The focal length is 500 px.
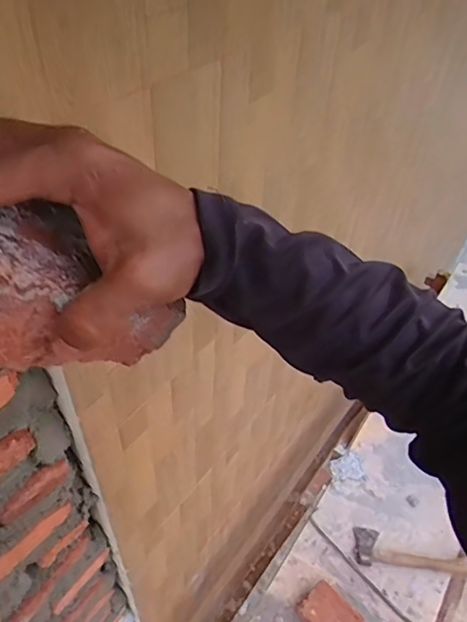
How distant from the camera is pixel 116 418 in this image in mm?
634

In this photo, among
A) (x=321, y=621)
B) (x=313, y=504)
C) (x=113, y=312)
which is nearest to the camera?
(x=113, y=312)

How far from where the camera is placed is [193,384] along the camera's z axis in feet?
2.54

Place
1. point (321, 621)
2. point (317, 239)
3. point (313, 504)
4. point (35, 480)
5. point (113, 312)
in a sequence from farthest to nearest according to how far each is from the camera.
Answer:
point (313, 504), point (321, 621), point (35, 480), point (317, 239), point (113, 312)

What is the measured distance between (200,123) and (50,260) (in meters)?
0.32

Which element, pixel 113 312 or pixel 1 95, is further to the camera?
pixel 1 95

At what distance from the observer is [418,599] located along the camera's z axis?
1.28m

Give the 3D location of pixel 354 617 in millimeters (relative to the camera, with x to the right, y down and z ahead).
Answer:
(296, 753, 1199)

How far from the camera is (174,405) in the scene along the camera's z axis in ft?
2.49

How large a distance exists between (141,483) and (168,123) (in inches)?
21.75

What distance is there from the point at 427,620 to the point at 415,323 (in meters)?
1.27

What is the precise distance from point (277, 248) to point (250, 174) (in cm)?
38.7

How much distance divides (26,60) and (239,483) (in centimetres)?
115.5

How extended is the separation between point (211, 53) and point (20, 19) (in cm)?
20.0

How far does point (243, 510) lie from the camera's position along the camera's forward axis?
1.39m

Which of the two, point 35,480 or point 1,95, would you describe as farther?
point 35,480

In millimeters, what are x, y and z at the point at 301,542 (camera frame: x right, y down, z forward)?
(191, 653, 1384)

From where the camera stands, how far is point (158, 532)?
95.7 cm

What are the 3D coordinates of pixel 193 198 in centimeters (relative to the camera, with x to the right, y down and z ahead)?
(-2.0, -5.8, 25.8)

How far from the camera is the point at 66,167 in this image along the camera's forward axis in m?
0.22

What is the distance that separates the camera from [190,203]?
0.25 m

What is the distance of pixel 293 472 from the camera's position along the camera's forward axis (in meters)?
1.88

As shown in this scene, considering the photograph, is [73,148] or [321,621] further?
[321,621]
